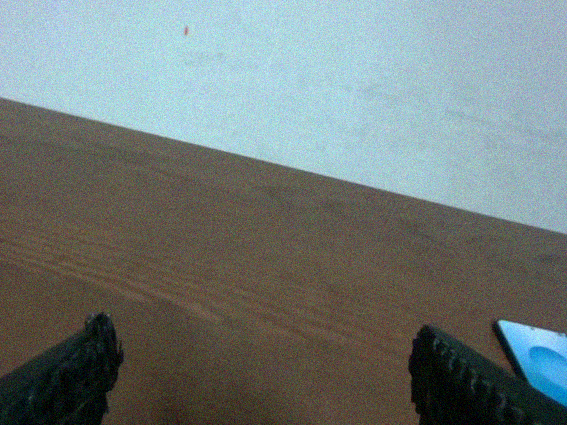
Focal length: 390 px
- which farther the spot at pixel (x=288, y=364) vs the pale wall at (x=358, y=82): The pale wall at (x=358, y=82)
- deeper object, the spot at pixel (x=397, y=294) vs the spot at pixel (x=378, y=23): The spot at pixel (x=378, y=23)
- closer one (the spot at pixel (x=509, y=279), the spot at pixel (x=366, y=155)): The spot at pixel (x=509, y=279)
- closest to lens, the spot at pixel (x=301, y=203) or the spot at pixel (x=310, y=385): The spot at pixel (x=310, y=385)
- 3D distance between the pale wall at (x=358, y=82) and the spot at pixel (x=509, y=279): 32.6 centimetres
